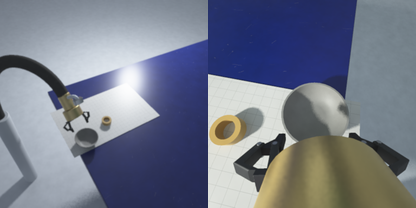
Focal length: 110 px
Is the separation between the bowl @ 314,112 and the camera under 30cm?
Yes.

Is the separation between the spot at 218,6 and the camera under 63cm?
Yes.

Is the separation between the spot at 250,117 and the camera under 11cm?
No.

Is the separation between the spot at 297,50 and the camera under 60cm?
Yes.

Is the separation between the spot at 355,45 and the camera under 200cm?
Yes.

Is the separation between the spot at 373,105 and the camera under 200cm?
Yes.

